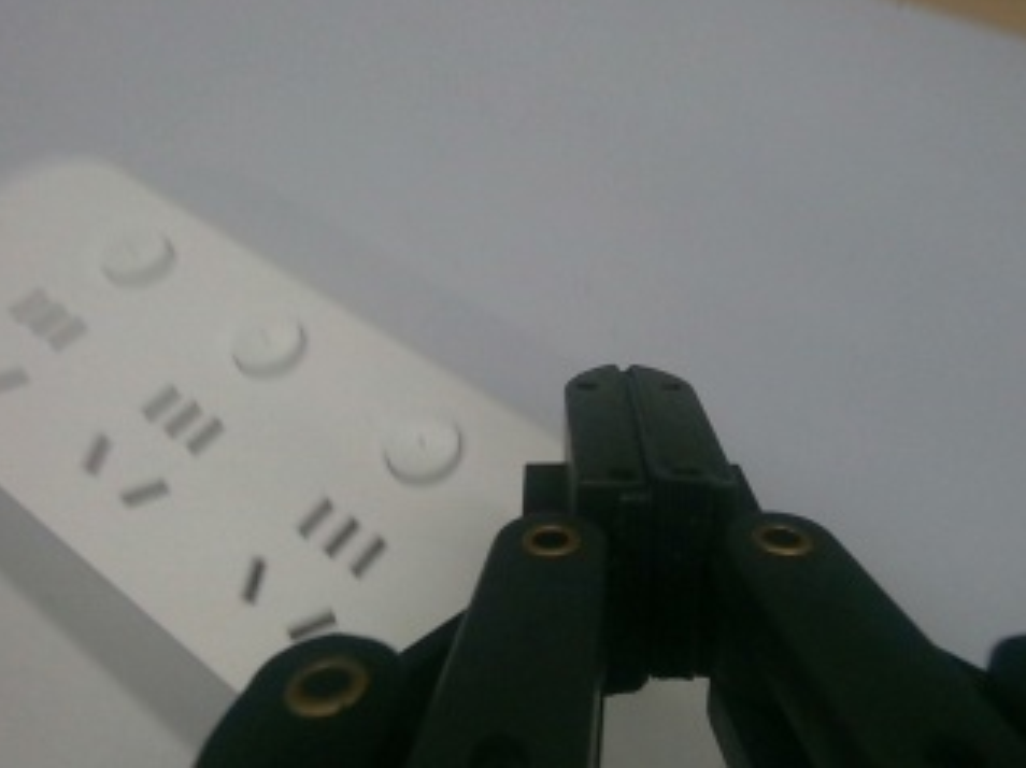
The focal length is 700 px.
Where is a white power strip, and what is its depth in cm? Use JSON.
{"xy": [266, 466], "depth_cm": 13.1}
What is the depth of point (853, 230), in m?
0.22
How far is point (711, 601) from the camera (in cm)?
7.5
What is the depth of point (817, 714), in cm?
5.2
